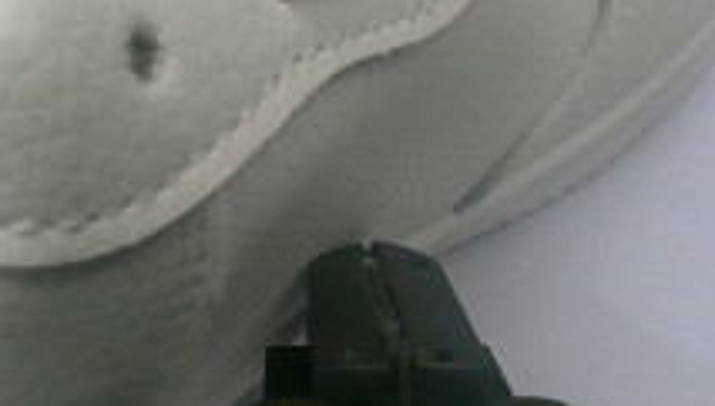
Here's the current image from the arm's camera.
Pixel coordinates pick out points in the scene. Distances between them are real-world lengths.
Prompt: How far is it from the spot at (x=407, y=266) over to the spot at (x=589, y=370)?
Response: approx. 0.063 m

Prompt: dist the spot at (x=431, y=374) to the spot at (x=686, y=112)?
Response: approx. 0.117 m

Prompt: Is the spot at (x=431, y=374) at a shallower depth than the spot at (x=683, y=139)? Answer yes or no.
Response: yes

Prompt: In this picture, how far from the camera is the spot at (x=407, y=266)?
Response: approx. 0.097 m

Prompt: distance the spot at (x=683, y=139) and the spot at (x=451, y=327)
Response: approx. 0.102 m

Prompt: Give me the range from the camera to the spot at (x=589, y=370).
Response: approx. 0.141 m

Prompt: The spot at (x=515, y=370) or the spot at (x=686, y=112), farther from camera?
Response: the spot at (x=686, y=112)

Prompt: What's the depth to the spot at (x=451, y=327)?
Response: approx. 0.084 m

